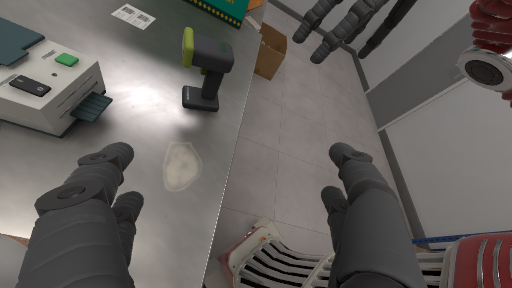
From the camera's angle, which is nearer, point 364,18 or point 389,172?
point 364,18

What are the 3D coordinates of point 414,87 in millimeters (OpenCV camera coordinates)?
(2075, -739, 2406)

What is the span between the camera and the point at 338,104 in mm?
2566

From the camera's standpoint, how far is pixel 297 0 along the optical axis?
130.74 inches

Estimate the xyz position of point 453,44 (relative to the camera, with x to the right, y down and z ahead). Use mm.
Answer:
(2315, -1166, 2154)

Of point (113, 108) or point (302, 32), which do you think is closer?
point (302, 32)

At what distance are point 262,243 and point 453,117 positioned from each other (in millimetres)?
2369

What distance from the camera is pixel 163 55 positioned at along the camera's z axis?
49.8cm

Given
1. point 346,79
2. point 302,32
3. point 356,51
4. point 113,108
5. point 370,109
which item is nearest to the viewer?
point 302,32

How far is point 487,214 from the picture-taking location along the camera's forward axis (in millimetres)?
1475

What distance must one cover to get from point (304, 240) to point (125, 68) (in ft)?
4.620

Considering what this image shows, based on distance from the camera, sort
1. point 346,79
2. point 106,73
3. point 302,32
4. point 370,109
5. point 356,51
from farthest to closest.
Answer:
point 356,51, point 346,79, point 370,109, point 106,73, point 302,32

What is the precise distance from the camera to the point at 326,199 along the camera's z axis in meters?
0.135

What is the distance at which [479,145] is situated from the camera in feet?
5.433

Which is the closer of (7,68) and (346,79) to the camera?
(7,68)

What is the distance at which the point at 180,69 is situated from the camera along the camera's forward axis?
0.499 m

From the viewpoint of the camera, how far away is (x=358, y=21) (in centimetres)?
19.0

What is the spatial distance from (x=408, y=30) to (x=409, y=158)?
6.827ft

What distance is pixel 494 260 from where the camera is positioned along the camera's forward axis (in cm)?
30.0

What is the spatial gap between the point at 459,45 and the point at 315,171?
7.437 feet

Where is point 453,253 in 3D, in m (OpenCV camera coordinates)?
(0.389, 0.216, 0.362)

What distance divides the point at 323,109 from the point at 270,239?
183.3 cm

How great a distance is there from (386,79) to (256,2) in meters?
2.885
